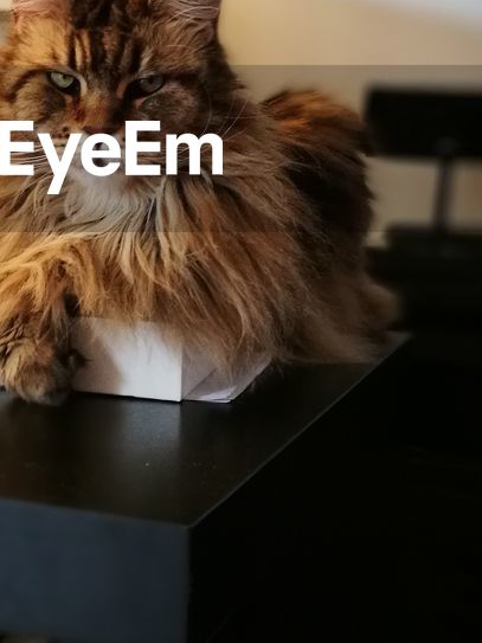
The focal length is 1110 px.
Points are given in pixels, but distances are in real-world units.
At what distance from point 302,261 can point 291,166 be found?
8cm

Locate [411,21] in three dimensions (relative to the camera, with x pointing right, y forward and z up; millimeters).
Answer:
(190, 1223, 331)

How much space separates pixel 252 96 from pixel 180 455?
13.5 inches

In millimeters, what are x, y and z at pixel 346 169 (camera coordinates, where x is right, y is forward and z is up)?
(83, 878, 119)

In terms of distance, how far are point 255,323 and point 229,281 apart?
30 millimetres

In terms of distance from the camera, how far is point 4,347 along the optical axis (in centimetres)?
63

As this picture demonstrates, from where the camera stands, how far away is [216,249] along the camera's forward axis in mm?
681

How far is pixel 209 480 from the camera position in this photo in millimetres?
490

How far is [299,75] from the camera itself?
1.22 m

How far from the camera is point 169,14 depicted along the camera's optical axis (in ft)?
2.39

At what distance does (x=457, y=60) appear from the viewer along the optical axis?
1.23 meters

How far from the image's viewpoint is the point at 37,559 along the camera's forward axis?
1.44ft

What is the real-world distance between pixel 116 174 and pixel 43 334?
124mm

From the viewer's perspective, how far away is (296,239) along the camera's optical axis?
29.7 inches

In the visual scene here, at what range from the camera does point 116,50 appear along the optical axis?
0.71 m

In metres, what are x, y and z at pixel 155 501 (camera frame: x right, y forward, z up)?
(-0.03, 0.45, -0.07)
